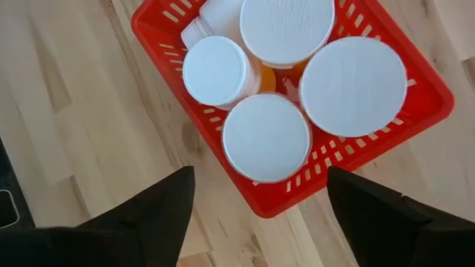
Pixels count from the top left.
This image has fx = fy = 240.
Pulling the basket near (162,18) to centre it in the picture: is the leading edge its right or left side?
Answer: right
If the gripper closed right now aiming at the white cap near (353,84), on which side of the white cap near (353,84), from the camera's view, would the gripper close, left or right?
Answer: left
For someone standing behind the camera and looking the same way, is the basket near (162,18) to their right or left?
Answer: left
To set a sponge in the same half of the image as the white cap near (353,84), should the robot put it in the left or right half?
Answer: right
